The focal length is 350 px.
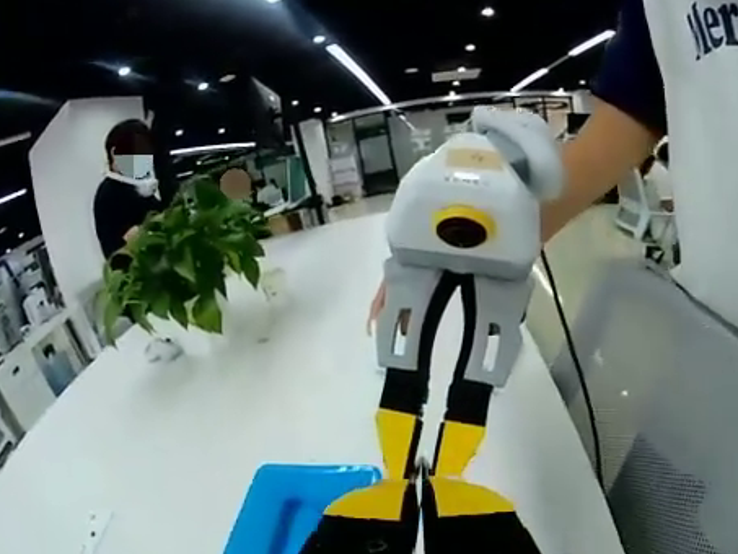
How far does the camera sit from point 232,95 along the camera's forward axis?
398.4cm

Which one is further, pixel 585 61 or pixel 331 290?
pixel 585 61

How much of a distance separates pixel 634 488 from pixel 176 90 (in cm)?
463.3

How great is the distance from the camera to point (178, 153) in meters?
4.88

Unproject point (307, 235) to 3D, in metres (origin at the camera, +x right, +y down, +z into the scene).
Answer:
(-0.296, -0.201, 1.622)

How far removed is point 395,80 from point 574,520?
6.02 meters

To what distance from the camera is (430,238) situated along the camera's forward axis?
0.533 ft

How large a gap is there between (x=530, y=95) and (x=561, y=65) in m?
1.00

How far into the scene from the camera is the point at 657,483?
190 millimetres

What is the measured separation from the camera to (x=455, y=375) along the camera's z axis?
0.558 feet

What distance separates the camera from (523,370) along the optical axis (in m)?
0.40

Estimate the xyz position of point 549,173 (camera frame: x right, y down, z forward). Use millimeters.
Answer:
(83, -52, 141)

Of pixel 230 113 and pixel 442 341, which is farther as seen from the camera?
pixel 230 113

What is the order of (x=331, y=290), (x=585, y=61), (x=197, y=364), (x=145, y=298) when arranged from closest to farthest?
(x=145, y=298) → (x=197, y=364) → (x=331, y=290) → (x=585, y=61)

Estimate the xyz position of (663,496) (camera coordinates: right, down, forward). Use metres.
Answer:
(0.265, 0.192, 0.176)

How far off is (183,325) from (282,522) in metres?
0.41

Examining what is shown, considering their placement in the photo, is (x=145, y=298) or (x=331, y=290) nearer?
(x=145, y=298)

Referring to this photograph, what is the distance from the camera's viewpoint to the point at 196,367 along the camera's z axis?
61.5cm

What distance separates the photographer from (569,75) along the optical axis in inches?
178.36

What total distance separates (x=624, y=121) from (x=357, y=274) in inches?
28.81

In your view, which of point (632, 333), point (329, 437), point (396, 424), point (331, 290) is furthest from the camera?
point (331, 290)

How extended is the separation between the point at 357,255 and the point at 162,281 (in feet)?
2.12

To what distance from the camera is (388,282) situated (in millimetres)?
195
